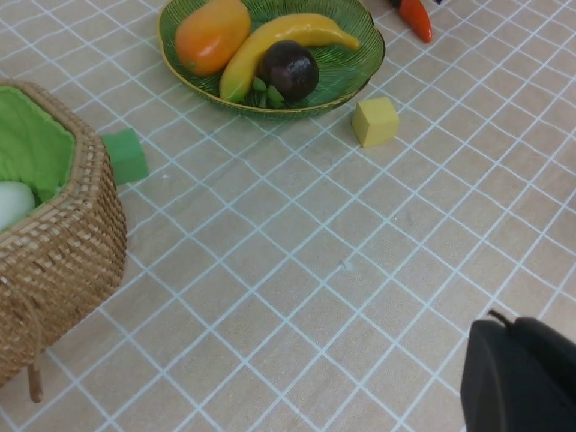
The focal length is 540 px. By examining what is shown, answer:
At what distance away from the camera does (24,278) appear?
0.346 m

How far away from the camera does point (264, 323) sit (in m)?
0.453

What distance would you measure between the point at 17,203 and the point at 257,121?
26.4 centimetres

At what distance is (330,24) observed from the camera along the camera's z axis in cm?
62.3

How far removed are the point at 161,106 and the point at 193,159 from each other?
89 mm

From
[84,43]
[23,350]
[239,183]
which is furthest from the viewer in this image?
[84,43]

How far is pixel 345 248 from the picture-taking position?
506 mm

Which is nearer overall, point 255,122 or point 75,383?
point 75,383

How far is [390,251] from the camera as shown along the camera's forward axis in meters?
0.508

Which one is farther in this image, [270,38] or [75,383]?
[270,38]

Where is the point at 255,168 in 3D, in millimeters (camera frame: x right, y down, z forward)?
(-33, -49, 557)

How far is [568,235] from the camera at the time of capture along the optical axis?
534 millimetres

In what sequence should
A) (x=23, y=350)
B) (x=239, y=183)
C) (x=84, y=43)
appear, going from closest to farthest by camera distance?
(x=23, y=350) < (x=239, y=183) < (x=84, y=43)

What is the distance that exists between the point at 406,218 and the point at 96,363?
30.9 centimetres

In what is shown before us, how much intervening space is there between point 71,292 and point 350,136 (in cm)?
33.3

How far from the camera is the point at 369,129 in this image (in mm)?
565

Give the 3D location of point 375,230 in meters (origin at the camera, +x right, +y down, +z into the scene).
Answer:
(0.084, 0.014, 0.521)

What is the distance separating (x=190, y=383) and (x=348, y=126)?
12.98 inches

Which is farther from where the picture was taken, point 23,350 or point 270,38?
point 270,38

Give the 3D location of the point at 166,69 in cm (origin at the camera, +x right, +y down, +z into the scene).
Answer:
(-14.2, -17.2, 64.1)

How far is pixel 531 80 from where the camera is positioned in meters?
0.681

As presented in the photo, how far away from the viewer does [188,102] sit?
610 millimetres

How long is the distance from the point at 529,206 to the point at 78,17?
22.84 inches
